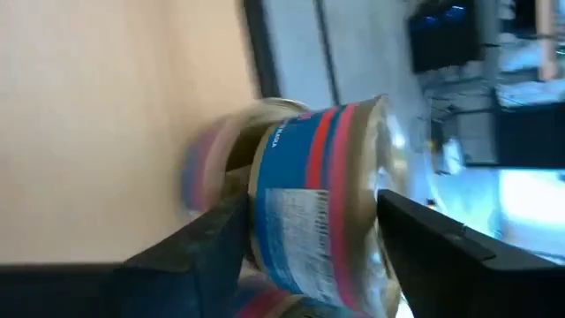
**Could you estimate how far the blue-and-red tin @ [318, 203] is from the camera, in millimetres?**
Approximately 88 mm.

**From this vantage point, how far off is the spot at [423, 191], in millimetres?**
Approximately 2305 mm.

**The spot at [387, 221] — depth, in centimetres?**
Approximately 9.5 cm.

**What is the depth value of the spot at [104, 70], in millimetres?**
Approximately 128 mm.

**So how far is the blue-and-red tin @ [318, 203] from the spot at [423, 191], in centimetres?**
Approximately 250.0 cm.

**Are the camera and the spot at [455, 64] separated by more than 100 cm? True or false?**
True.

